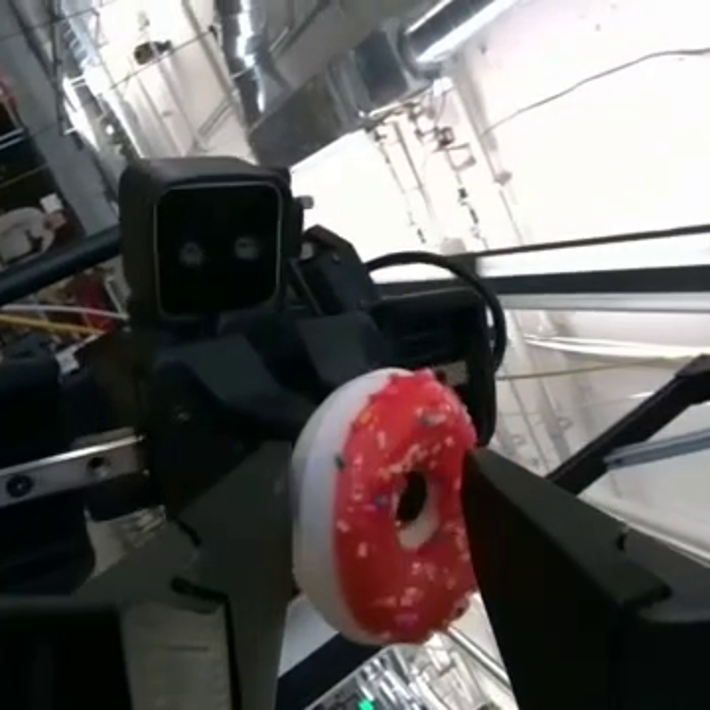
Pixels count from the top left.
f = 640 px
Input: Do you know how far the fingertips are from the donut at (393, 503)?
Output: 0.5 cm
